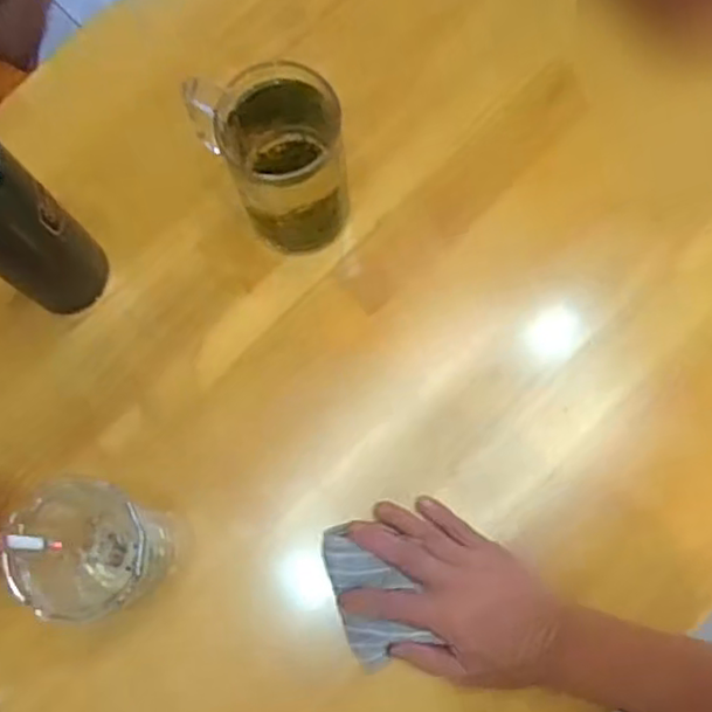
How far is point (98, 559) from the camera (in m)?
0.512
